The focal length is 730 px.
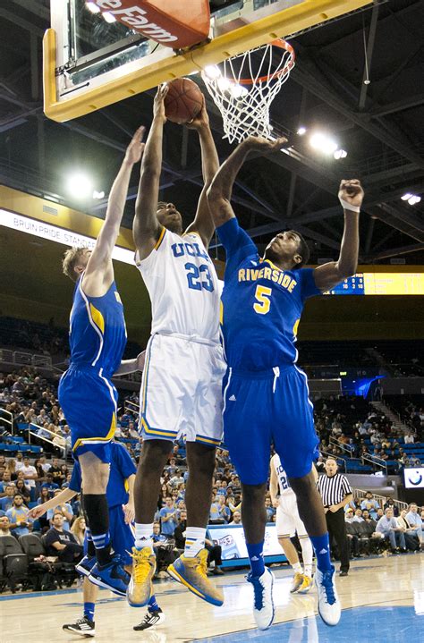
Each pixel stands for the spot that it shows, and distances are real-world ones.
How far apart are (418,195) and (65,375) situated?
805 inches

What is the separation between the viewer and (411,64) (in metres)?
16.7

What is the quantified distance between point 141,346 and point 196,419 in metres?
27.7

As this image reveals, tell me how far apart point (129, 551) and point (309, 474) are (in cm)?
213

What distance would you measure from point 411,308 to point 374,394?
14.6ft

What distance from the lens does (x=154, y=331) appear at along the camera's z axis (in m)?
4.52

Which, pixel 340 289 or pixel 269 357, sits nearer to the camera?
pixel 269 357

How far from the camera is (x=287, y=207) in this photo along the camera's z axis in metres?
22.9

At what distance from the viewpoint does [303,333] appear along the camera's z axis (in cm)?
3603

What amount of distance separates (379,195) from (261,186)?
3.85 metres

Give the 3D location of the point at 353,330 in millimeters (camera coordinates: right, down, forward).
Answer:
(7025, 443, 36250)

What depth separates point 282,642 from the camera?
16.1 ft

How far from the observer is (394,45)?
16.1m

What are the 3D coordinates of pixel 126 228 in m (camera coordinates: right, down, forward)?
(-2.62, -2.85, 22.44)

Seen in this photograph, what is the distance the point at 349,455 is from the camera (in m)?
28.3

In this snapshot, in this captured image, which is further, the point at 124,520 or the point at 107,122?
the point at 107,122

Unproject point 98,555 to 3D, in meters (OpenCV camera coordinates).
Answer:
(-0.78, 1.62, 5.05)

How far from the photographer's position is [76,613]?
24.2ft

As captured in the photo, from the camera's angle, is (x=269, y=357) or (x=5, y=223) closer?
(x=269, y=357)

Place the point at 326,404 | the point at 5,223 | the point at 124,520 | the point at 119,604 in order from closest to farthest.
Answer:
the point at 124,520, the point at 119,604, the point at 5,223, the point at 326,404

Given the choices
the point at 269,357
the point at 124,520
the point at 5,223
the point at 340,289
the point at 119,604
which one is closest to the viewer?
the point at 269,357

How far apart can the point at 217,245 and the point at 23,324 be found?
816 centimetres

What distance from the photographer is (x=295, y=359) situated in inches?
182
